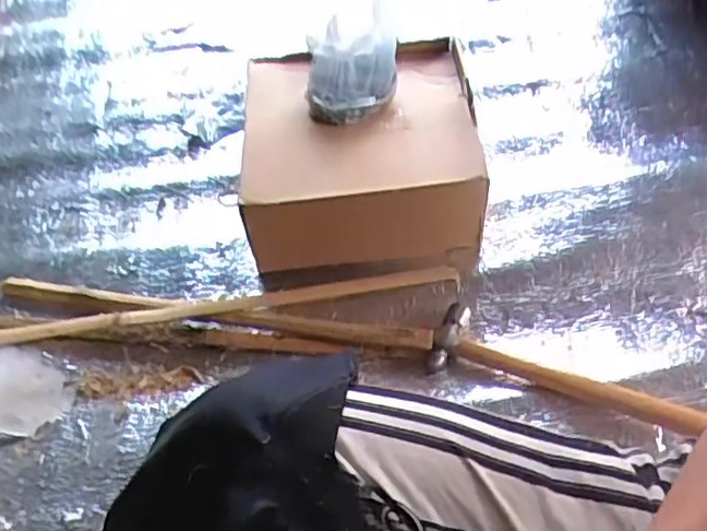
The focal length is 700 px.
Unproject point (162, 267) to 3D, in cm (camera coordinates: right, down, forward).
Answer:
(-21.2, 0.2, 78.3)

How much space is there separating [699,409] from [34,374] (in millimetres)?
643

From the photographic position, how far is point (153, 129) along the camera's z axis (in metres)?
0.910

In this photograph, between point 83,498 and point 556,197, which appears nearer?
point 83,498

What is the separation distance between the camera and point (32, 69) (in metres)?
0.983

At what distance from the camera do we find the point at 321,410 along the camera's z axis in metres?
0.515

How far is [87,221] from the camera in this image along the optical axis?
82.9 cm

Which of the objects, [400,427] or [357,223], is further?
[357,223]

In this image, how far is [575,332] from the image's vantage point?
713 mm

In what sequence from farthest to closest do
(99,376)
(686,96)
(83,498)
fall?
(686,96) → (99,376) → (83,498)

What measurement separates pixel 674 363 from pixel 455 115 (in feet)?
1.107

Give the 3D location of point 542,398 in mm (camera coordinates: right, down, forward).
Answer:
(178, 125, 657)

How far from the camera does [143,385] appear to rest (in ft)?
2.309

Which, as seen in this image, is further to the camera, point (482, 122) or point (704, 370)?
point (482, 122)

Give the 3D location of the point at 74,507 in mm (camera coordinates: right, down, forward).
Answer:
(-248, 215, 630)

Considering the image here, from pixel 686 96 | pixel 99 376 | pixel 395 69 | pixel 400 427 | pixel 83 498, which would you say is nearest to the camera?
pixel 400 427

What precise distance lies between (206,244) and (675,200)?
1.750ft

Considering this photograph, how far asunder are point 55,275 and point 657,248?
0.659 meters

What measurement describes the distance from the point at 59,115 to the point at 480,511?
74.2 cm

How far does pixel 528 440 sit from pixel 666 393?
0.222 meters

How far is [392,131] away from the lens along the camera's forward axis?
784 millimetres

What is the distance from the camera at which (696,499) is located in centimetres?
33.7

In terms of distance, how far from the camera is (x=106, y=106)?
0.929 metres
